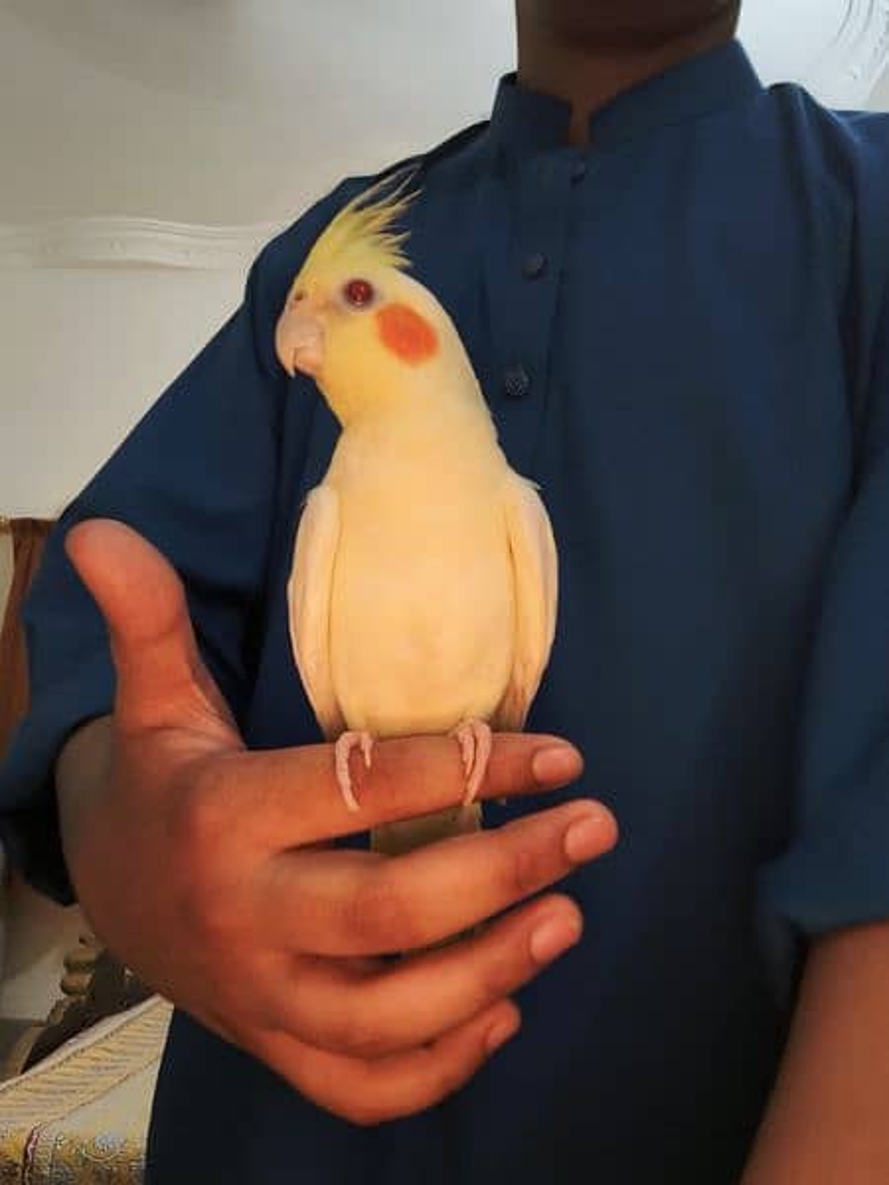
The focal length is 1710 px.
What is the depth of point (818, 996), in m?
0.394
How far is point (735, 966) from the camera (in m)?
0.468
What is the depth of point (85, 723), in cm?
52.5
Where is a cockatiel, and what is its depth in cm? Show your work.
Pixel: (405, 522)
Endpoints: (358, 196), (453, 830)
Size in the image = √((453 - 358)² + (830 - 196)²) = 641 px
Real size ≈ 16.3 cm
Depth = focal length · real size / size in the image = 1710 · 16.3 / 641 = 43.5 cm
